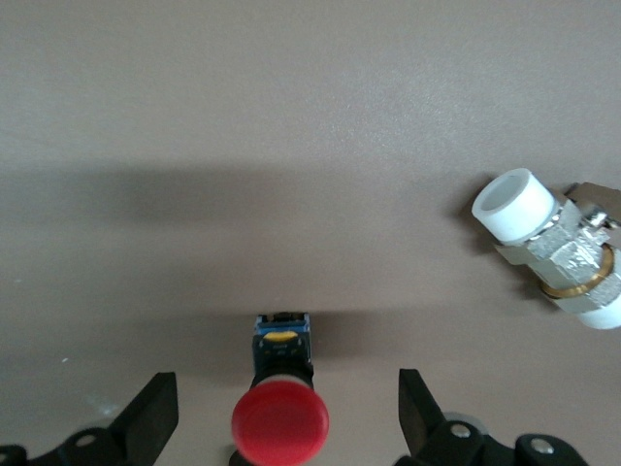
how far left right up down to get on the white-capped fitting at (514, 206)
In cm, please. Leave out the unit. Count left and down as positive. (-11.2, -7.5)
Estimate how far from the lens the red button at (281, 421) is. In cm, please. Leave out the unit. 15.0
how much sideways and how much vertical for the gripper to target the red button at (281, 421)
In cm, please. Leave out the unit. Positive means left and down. (0.2, 1.0)
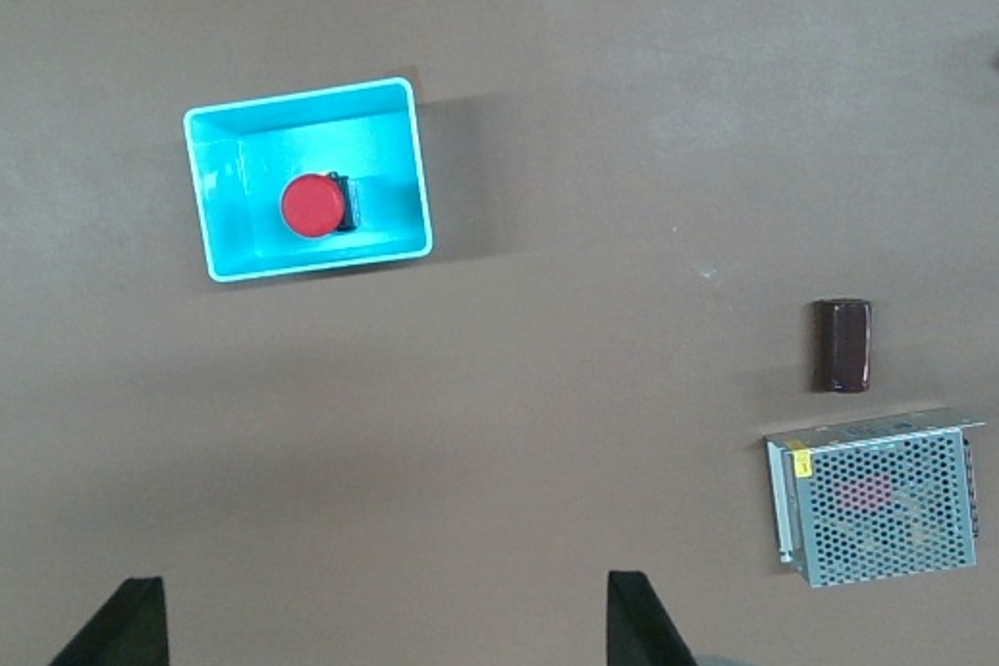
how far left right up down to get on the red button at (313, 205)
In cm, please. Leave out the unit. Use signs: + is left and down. (6.6, -9.9)
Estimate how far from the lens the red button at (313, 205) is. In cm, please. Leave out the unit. 45.4
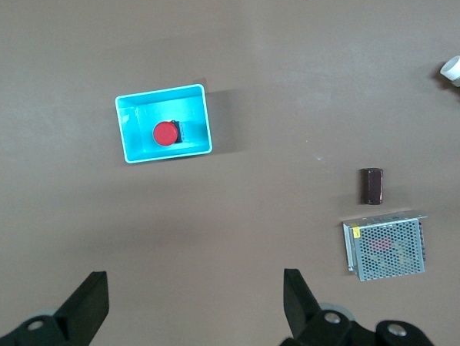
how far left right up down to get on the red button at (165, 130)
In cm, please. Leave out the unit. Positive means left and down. (7.1, -8.8)
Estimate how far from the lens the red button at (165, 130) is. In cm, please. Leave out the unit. 46.8
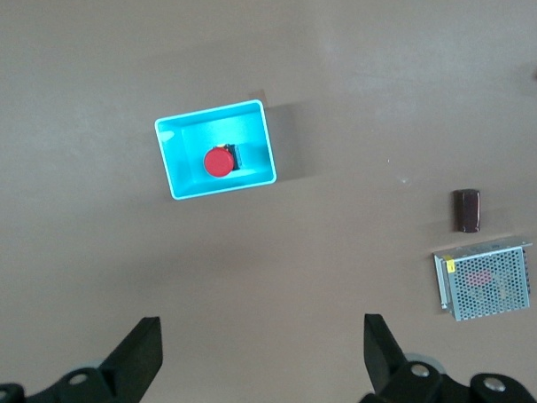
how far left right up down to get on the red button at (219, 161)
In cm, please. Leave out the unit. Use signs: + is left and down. (7.7, -7.9)
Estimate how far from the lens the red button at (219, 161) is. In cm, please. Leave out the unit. 44.3
